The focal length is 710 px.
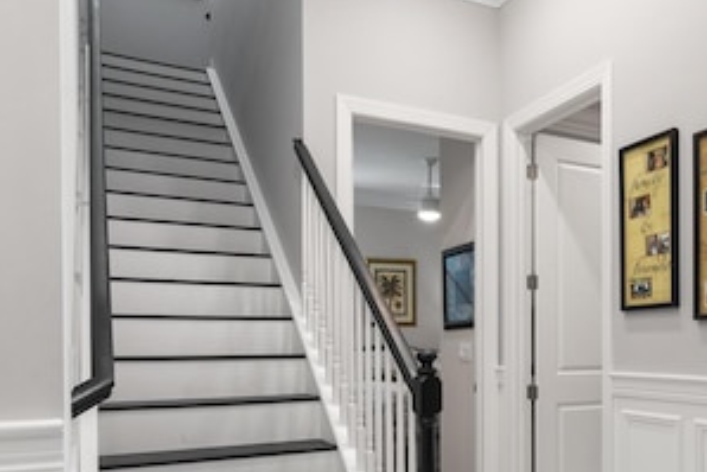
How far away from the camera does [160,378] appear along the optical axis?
10.9 ft

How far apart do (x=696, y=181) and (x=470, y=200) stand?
6.96ft

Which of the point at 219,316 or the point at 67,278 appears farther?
the point at 219,316

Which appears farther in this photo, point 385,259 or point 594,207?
point 385,259

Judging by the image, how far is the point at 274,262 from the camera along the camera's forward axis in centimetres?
417

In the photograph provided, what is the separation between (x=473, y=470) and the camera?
4327 millimetres

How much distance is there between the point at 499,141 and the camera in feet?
13.2

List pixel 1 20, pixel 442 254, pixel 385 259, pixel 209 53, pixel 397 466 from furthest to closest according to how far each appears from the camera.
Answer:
pixel 385 259
pixel 209 53
pixel 442 254
pixel 397 466
pixel 1 20

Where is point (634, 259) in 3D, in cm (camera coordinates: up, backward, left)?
(-9, -292, -122)

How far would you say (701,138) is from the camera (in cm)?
257

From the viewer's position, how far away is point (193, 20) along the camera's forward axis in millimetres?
7301

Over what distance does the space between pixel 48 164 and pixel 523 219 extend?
9.29 feet

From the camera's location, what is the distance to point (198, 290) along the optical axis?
152 inches

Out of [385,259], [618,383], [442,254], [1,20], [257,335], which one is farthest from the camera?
[385,259]

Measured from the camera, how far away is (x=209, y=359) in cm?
337

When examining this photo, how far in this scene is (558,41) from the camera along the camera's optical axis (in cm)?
355

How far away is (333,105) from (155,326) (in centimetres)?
136

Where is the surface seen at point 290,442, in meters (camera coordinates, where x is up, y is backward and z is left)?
(-0.89, -3.07, 0.26)

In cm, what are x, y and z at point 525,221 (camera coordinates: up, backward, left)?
(8, -387, -96)

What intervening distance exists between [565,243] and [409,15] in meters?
1.49

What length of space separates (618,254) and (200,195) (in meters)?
2.70

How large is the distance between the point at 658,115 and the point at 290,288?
2.03 meters

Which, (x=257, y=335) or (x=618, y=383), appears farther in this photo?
(x=257, y=335)
